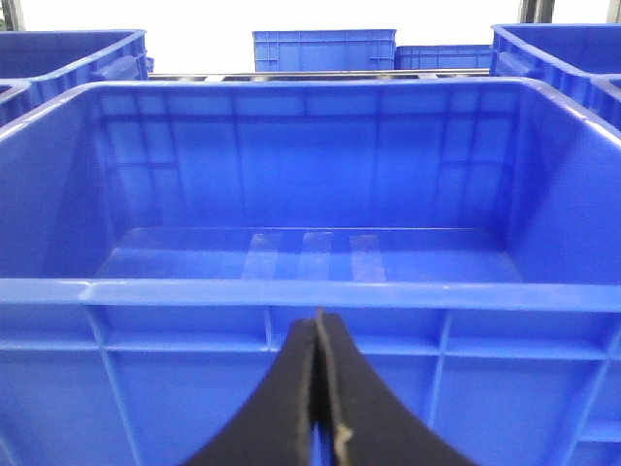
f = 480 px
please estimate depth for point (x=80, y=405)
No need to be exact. approx. 22cm
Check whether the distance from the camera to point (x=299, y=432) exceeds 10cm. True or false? false
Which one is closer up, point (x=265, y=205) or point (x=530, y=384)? point (x=530, y=384)
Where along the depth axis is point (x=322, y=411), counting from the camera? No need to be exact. approx. 9cm
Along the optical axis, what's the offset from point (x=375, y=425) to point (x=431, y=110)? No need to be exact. approx. 38cm
